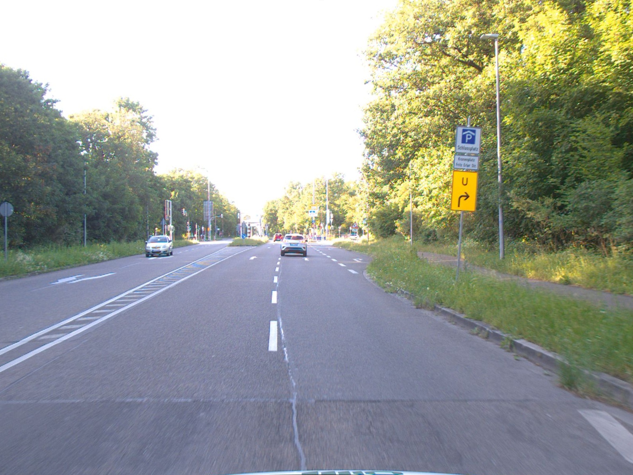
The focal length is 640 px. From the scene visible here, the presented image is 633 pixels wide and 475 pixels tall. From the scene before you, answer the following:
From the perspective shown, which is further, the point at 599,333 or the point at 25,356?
the point at 25,356

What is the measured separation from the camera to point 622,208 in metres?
16.8

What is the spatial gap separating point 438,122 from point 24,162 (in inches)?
1050

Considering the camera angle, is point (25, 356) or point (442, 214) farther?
point (442, 214)

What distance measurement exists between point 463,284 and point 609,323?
242 inches

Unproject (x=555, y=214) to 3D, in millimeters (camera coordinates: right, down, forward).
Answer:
(7743, -701, 20693)

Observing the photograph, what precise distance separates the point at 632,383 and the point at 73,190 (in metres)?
52.6

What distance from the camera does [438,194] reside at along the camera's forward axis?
4694 cm

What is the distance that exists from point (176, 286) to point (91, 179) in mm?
50690

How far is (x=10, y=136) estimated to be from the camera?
4460 cm

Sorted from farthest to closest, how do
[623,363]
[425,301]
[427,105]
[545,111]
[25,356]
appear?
1. [427,105]
2. [545,111]
3. [425,301]
4. [25,356]
5. [623,363]

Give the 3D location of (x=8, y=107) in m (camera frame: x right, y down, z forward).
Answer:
(-24.21, -9.74, 50.22)

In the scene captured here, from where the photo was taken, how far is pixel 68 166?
52.8 metres

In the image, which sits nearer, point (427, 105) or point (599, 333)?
point (599, 333)

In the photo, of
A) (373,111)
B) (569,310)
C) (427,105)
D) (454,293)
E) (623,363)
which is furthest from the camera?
(373,111)

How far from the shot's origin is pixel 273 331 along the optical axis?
32.8 ft

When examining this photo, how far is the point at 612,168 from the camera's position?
21.5m

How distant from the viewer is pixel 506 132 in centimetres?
2724

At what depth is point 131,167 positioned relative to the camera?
79932 mm

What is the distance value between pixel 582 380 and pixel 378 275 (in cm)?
1502

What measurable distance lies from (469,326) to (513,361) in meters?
3.18

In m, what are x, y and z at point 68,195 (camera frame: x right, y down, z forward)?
(-21.09, -3.41, 54.34)

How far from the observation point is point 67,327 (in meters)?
10.0
